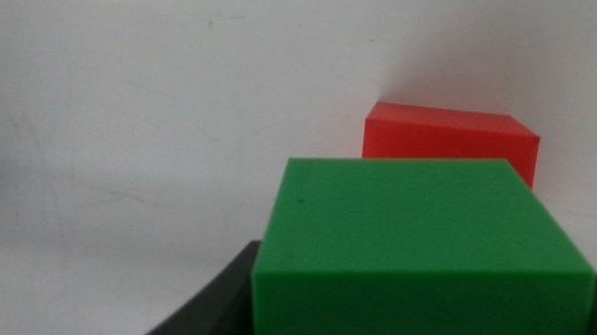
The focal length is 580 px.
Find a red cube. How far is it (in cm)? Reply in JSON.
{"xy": [450, 142], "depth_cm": 16.9}
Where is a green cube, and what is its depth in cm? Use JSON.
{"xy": [421, 255], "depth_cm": 9.9}
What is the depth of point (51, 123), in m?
0.224
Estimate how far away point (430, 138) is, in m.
0.169
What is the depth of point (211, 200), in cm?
22.4
